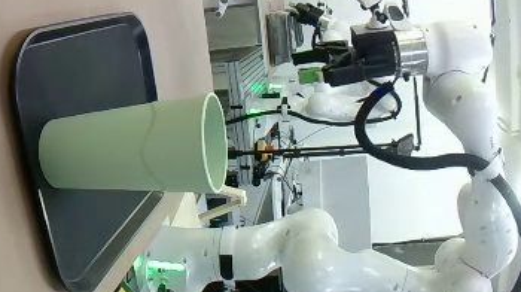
1. Suppose the right side of the image were blacked out. Would the part of the black tray at (x=75, y=67) be hidden?
No.
2. To centre the mint cup at (x=167, y=146) in the photo, should the mint cup at (x=167, y=146) be slid right or left, as seen from the camera?
Right.
3. Is there more horizontal room between the black tray at (x=75, y=67) and the left edge of the photo than between it and the right edge?
No.
4. If you cut the picture in two and binned the half without the mint cup at (x=167, y=146), which half, right or left, did you bin?
Right.
